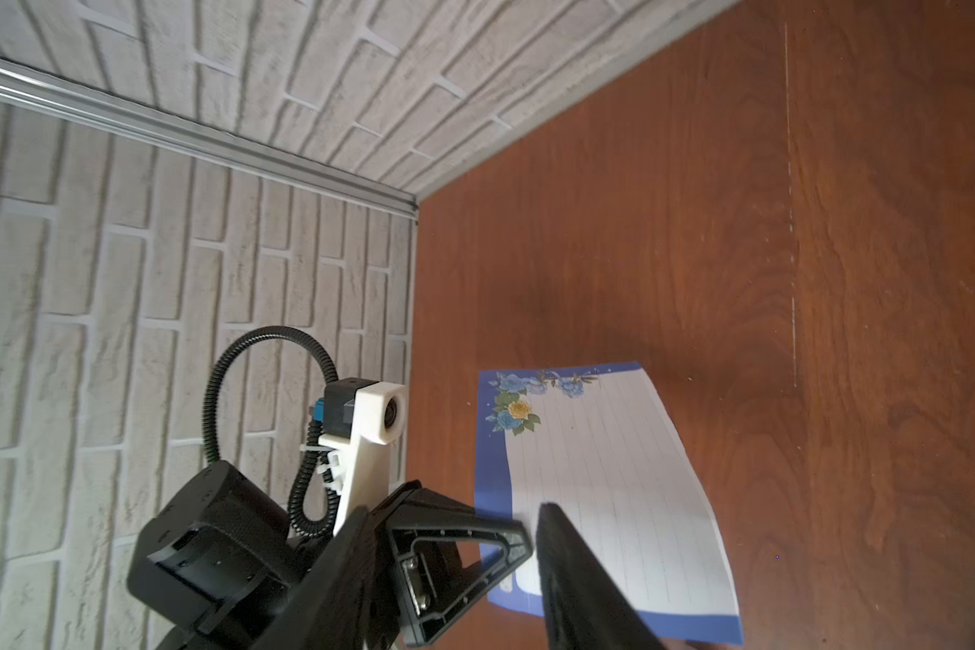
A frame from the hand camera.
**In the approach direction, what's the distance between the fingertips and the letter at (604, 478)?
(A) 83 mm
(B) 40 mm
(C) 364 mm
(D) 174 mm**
A

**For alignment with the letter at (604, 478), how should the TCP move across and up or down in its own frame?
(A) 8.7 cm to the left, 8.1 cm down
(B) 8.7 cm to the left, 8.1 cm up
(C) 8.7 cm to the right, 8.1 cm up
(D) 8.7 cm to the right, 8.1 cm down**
D

